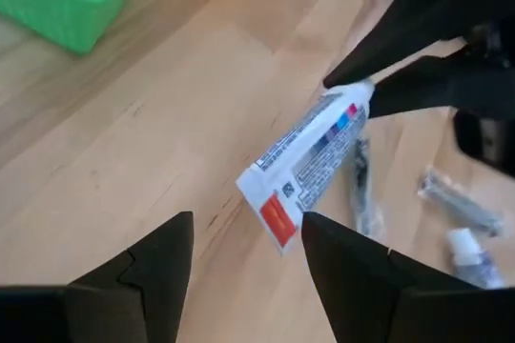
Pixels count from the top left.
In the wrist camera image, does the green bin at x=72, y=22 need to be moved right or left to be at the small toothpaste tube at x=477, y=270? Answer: right
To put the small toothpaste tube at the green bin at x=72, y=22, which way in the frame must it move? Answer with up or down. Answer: up
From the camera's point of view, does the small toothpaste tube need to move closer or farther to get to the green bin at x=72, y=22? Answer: closer
